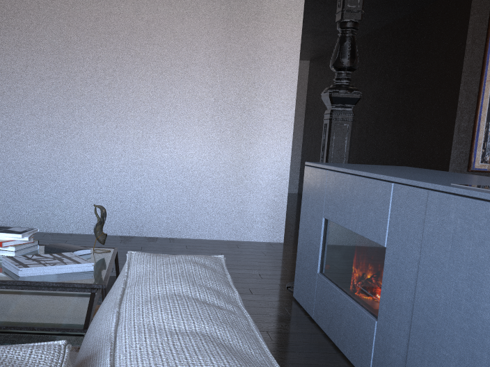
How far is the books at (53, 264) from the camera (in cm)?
247.6
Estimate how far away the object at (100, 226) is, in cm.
286.2
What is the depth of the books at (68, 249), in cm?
281.8
